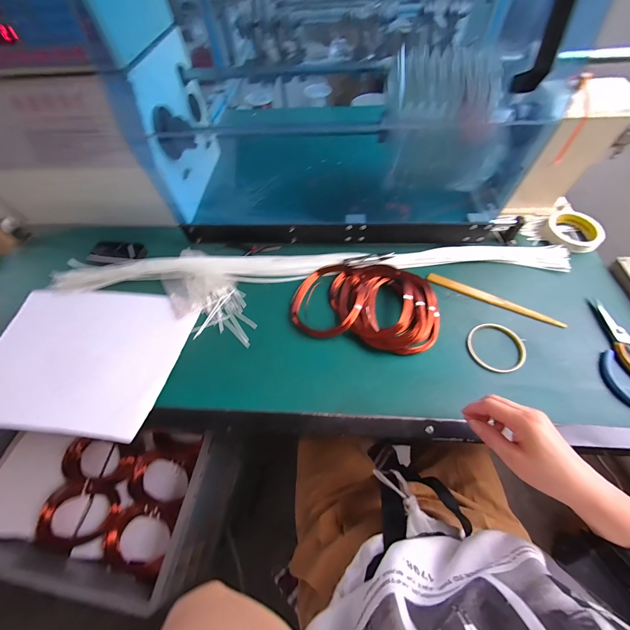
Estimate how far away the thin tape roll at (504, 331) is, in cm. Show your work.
Edges: (466, 348), (525, 348)
Real span ≈ 9.5 cm
Span in pixels = 525 − 466 = 59 px
Focal length ≈ 270 px
Depth = focal length × real span ÷ span in pixels = 270 × 9.5 ÷ 59 = 43.5 cm
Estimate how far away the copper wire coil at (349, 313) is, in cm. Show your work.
Edges: (291, 301), (364, 301)
Real span ≈ 13.1 cm
Span in pixels = 364 − 291 = 73 px
Depth = focal length × real span ÷ span in pixels = 270 × 13.1 ÷ 73 = 48.5 cm
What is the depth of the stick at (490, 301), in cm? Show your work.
Edges: (426, 276), (567, 327)
Real span ≈ 26.4 cm
Span in pixels = √((567 − 426)² + (327 − 276)²) = 150 px
Depth = focal length × real span ÷ span in pixels = 270 × 26.4 ÷ 150 = 47.5 cm
